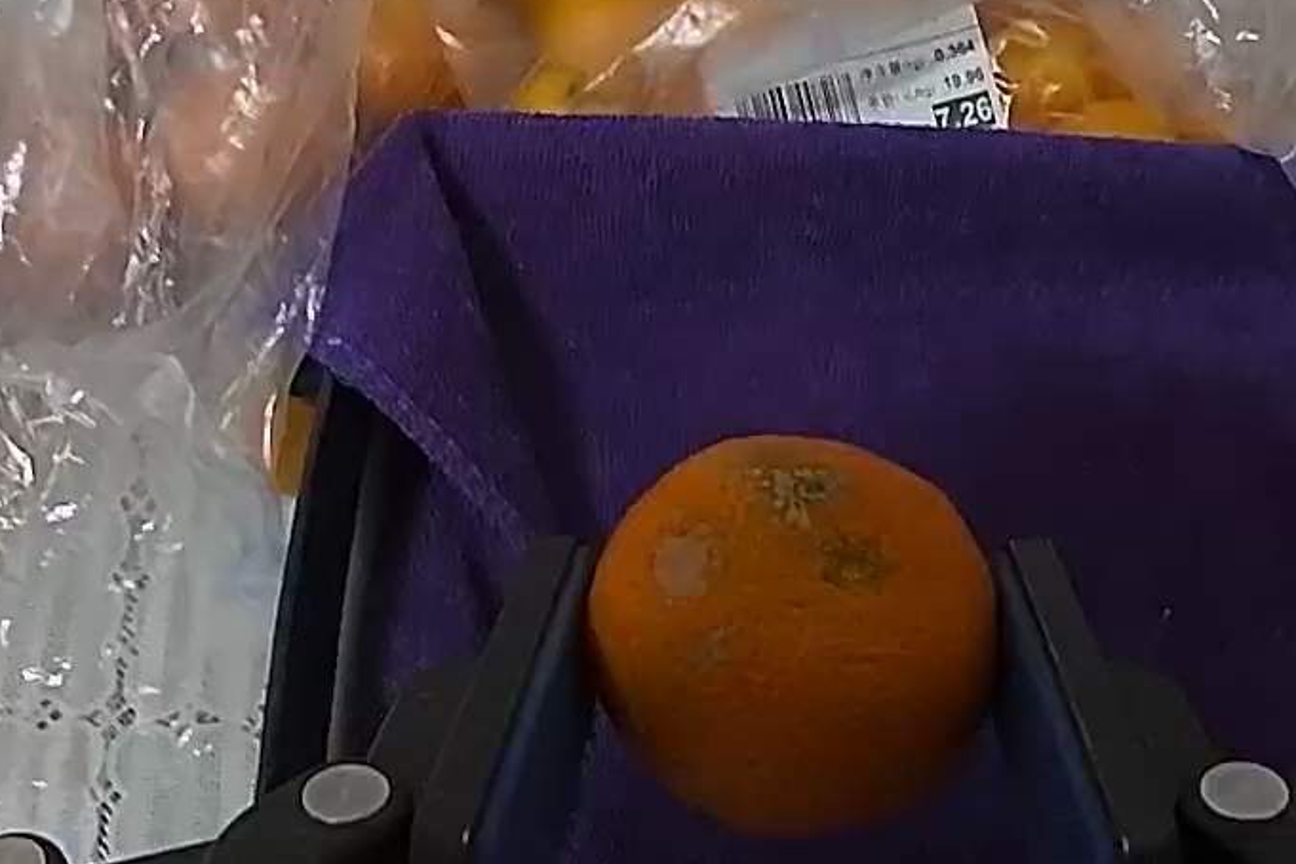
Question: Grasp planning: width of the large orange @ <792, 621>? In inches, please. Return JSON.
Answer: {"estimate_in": 1.5}

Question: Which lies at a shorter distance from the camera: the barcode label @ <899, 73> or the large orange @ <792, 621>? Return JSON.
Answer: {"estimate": "large orange"}

